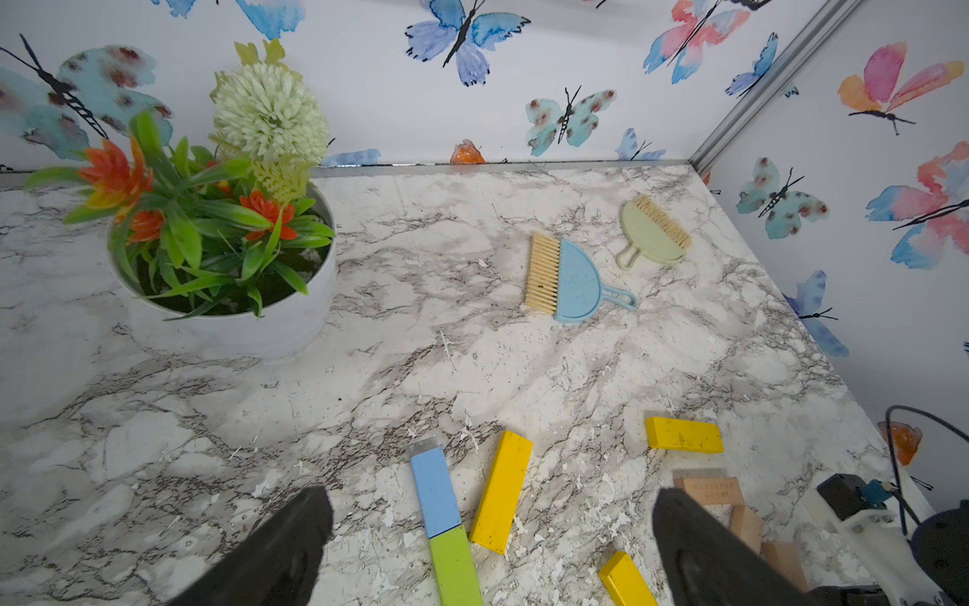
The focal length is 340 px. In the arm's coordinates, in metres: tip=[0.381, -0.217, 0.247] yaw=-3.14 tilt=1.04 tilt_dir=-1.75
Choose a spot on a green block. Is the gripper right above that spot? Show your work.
Green block: at (455, 571)
Going straight down, the gripper lands at: (407, 519)
Offset right in the picture ≈ 0.040 m
Offset up in the picture ≈ -0.032 m
Picture right, in the arm's axes = (cos(yaw), sin(yaw)) = (cos(-3.14), sin(-3.14)) = (-1.000, -0.002)
Picture up, in the arm's axes = (-sin(yaw), cos(yaw)) = (0.002, -1.000)
Move = offset right × picture right + offset up × picture up = 0.040 × (-1.000, -0.002) + (-0.032) × (0.002, -1.000) = (-0.040, 0.032) m
Target = tip + move = (0.381, -0.217) + (-0.040, 0.032) = (0.341, -0.185) m
Length of the move = √((-0.040)² + 0.032²) = 0.051 m
Lined up (within 0.02 m)? 0.051 ≥ 0.02, so no
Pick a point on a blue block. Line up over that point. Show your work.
Blue block: at (435, 491)
Going straight down, the gripper lands at: (407, 519)
Offset right in the picture ≈ 0.020 m
Offset up in the picture ≈ 0.020 m
Picture right, in the arm's axes = (cos(yaw), sin(yaw)) = (cos(-3.14), sin(-3.14)) = (-1.000, -0.002)
Picture up, in the arm's axes = (-sin(yaw), cos(yaw)) = (0.002, -1.000)
Move = offset right × picture right + offset up × picture up = 0.020 × (-1.000, -0.002) + 0.020 × (0.002, -1.000) = (-0.020, -0.020) m
Target = tip + move = (0.381, -0.217) + (-0.020, -0.020) = (0.361, -0.237) m
Length of the move = √((-0.020)² + (-0.020)²) = 0.028 m
Lined up before the move (within 0.02 m)? 0.028 ≥ 0.02, so no
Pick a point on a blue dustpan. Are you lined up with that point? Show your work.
Blue dustpan: at (583, 291)
Going straight down, the gripper lands at: (407, 519)
Offset right in the picture ≈ 0.196 m
Offset up in the picture ≈ 0.243 m
Picture right, in the arm's axes = (cos(yaw), sin(yaw)) = (cos(-3.14), sin(-3.14)) = (-1.000, -0.002)
Picture up, in the arm's axes = (-sin(yaw), cos(yaw)) = (0.002, -1.000)
Move = offset right × picture right + offset up × picture up = 0.196 × (-1.000, -0.002) + 0.243 × (0.002, -1.000) = (-0.196, -0.243) m
Target = tip + move = (0.381, -0.217) + (-0.196, -0.243) = (0.185, -0.460) m
Length of the move = √((-0.196)² + (-0.243)²) = 0.312 m
Lined up (within 0.02 m)? 0.312 ≥ 0.02, so no
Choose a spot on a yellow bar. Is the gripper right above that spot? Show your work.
Yellow bar: at (506, 481)
Going straight down, the gripper lands at: (407, 519)
Offset right in the picture ≈ 0.082 m
Offset up in the picture ≈ 0.029 m
Picture right, in the arm's axes = (cos(yaw), sin(yaw)) = (cos(-3.14), sin(-3.14)) = (-1.000, -0.002)
Picture up, in the arm's axes = (-sin(yaw), cos(yaw)) = (0.002, -1.000)
Move = offset right × picture right + offset up × picture up = 0.082 × (-1.000, -0.002) + 0.029 × (0.002, -1.000) = (-0.082, -0.029) m
Target = tip + move = (0.381, -0.217) + (-0.082, -0.029) = (0.299, -0.246) m
Length of the move = √((-0.082)² + (-0.029)²) = 0.087 m
Lined up (within 0.02 m)? 0.087 ≥ 0.02, so no
